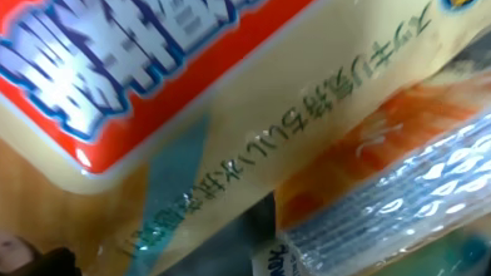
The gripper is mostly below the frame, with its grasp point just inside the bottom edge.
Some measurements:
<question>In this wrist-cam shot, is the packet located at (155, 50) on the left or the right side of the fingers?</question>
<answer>left</answer>
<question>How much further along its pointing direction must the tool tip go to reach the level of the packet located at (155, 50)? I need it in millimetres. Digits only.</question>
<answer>16</answer>
